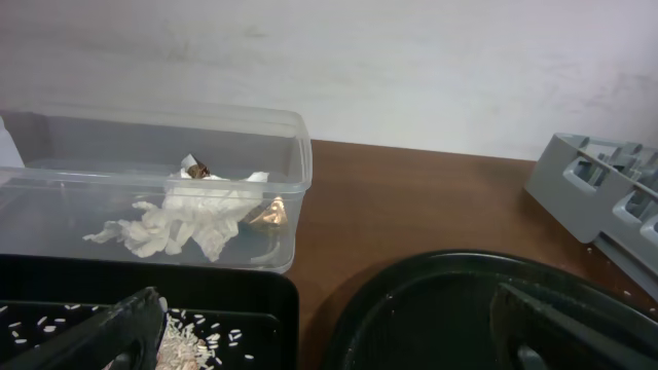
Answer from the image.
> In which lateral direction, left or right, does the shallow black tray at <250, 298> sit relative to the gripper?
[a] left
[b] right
[a] left
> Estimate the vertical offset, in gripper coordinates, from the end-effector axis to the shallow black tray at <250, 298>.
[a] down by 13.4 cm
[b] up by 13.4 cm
[a] down by 13.4 cm
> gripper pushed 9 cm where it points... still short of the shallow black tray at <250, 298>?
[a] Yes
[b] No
[a] Yes
